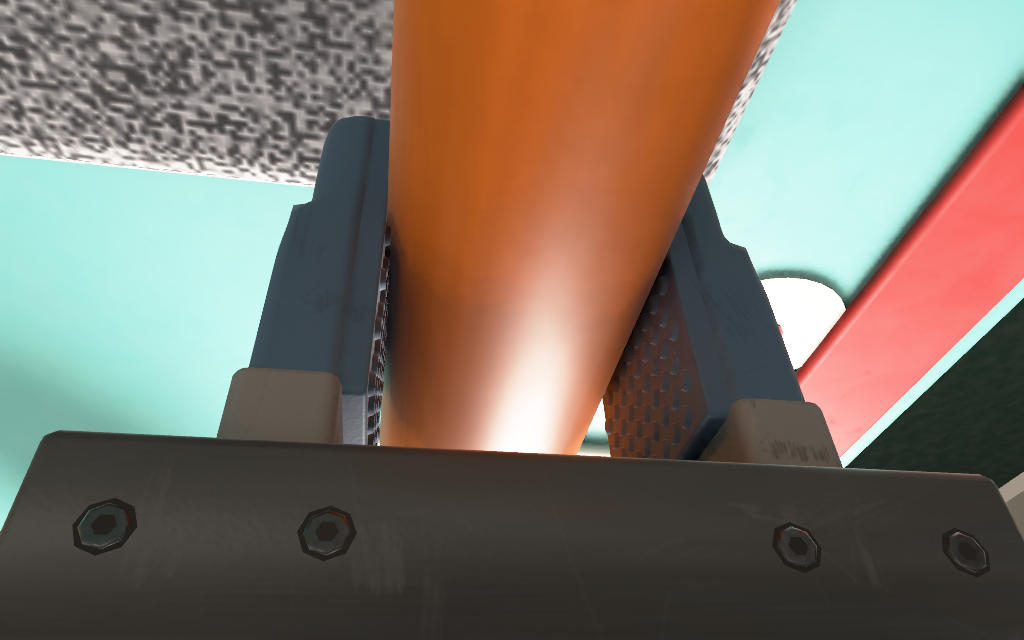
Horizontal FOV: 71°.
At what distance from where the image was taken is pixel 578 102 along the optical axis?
6.7 centimetres

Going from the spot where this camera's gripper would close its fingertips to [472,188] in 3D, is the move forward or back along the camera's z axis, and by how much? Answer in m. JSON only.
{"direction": "back", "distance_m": 0.053}

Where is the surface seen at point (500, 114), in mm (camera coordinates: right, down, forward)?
(-1, -20, 69)

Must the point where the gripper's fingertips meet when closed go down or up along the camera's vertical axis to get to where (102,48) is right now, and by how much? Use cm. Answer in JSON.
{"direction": "up", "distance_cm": 7.6}

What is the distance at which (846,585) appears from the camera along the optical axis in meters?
0.066

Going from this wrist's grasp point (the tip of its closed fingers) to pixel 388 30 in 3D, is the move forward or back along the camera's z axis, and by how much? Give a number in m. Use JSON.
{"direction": "forward", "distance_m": 0.117}

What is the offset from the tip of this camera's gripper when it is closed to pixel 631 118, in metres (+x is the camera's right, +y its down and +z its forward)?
(0.013, -0.001, -0.062)

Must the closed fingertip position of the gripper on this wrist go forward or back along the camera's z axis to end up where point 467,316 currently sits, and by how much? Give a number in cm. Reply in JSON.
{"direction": "back", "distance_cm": 3.8}

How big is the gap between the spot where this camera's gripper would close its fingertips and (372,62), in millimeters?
153

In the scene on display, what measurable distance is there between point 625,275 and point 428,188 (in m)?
0.026

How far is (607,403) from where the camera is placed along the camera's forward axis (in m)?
0.125

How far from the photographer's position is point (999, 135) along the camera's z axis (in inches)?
13.80

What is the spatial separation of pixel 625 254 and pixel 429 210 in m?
0.024

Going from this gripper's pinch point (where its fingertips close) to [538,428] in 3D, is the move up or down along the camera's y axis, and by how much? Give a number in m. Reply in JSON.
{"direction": "down", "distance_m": 0.035}

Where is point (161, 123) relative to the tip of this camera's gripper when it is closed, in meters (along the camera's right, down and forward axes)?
(-0.131, -0.056, 0.141)

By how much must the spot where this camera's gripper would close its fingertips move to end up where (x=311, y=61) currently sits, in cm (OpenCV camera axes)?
(-7.0, -7.4, 12.4)

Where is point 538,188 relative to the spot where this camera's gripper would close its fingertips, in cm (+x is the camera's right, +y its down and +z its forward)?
(0.4, 0.4, -5.5)

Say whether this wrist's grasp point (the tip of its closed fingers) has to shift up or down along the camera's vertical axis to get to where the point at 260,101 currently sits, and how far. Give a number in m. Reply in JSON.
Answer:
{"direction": "up", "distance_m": 0.063}

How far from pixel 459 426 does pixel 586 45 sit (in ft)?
0.213

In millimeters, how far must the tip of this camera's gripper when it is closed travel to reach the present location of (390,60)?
151
